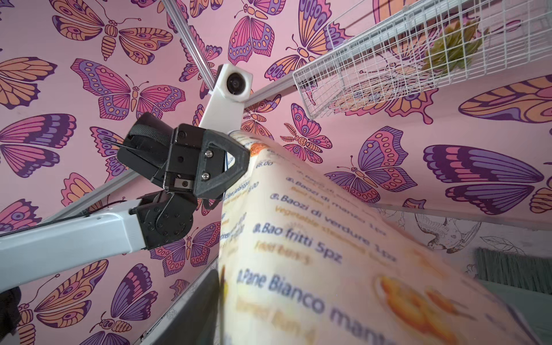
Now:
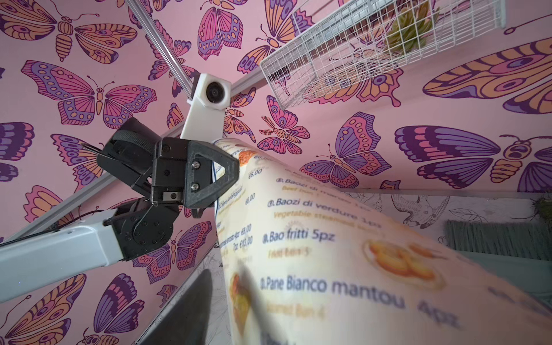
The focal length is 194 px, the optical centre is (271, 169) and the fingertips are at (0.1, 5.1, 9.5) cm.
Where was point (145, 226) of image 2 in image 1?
[167, 217]
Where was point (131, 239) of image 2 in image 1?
[154, 229]
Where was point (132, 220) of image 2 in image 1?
[155, 211]
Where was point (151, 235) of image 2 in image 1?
[173, 227]
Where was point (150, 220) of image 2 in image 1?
[171, 212]
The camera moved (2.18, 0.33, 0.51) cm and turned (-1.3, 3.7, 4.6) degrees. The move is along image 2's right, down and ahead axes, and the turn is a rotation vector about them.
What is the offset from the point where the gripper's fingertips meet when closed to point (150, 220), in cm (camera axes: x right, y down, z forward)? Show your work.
Same point in image 1: (171, 212)
Lens distortion: small
Corrected for the turn = (171, 212) rotated by (1.3, -3.7, -4.6) degrees = (159, 217)
Parallax in x = 159 - 150 = 9 px, too small to triangulate
Estimated depth ≈ 27.5 cm
Right of the camera ≈ -17.1 cm
Down from the camera ≈ 6.8 cm
Offset = (right, down, depth) - fingertips = (-17.1, 6.8, 27.5) - (0.1, 5.1, 9.5) = (-17.2, 1.7, 18.0) cm
Would the fingertips close on that exact spot? no
